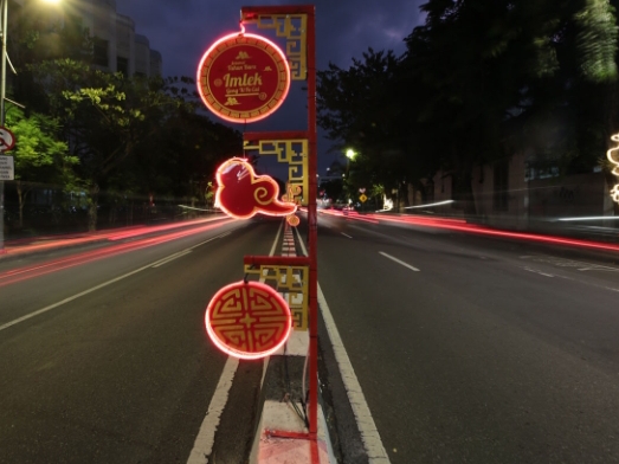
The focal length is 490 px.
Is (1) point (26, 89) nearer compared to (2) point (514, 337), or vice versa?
(2) point (514, 337)

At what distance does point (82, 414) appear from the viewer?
373cm

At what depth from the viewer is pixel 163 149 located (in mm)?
28599

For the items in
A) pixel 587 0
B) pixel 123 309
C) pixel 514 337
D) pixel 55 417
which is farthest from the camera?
pixel 587 0

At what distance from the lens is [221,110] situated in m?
2.89

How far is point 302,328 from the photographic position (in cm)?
310

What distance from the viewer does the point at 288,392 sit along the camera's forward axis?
3.78m

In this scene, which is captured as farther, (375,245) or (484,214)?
(484,214)

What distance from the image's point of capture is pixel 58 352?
5.23 meters

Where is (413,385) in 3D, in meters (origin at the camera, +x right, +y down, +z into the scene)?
(0.92, 1.37, 4.54)

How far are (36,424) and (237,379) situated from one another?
1.74m

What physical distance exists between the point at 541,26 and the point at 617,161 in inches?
230

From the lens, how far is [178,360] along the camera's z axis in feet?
16.5

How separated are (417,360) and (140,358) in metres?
2.89

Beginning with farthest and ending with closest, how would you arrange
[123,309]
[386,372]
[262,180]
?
1. [123,309]
2. [386,372]
3. [262,180]

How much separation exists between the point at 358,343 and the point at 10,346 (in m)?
4.03

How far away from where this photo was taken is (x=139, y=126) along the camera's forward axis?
22395mm

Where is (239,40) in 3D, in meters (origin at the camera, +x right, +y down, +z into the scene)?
(-0.42, -1.15, 2.88)

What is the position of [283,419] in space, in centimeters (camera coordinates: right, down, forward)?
(-18, 124, 329)

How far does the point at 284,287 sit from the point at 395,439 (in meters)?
1.45

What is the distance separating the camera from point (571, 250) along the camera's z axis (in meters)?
18.2

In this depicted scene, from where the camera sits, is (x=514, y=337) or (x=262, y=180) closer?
(x=262, y=180)

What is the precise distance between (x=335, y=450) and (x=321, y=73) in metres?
35.5
